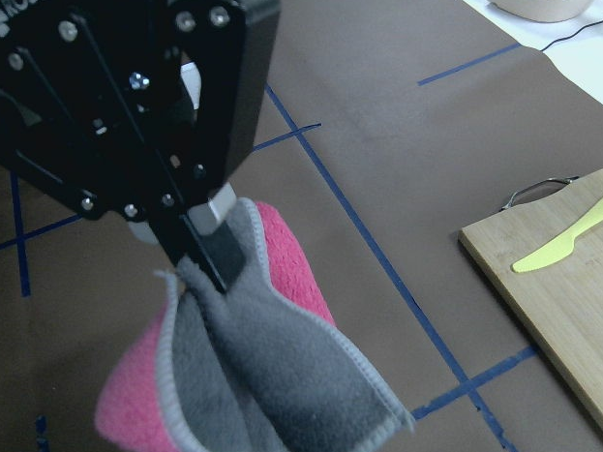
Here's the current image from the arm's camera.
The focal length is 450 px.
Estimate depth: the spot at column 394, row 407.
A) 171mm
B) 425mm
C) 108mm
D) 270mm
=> A
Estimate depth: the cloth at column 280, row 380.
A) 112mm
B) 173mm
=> B
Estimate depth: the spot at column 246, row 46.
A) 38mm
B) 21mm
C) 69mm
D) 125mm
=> D
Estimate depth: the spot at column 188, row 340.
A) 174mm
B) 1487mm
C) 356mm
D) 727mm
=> A
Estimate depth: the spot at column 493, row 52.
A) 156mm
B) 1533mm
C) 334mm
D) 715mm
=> D
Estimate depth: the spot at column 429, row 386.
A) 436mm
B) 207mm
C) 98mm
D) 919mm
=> A
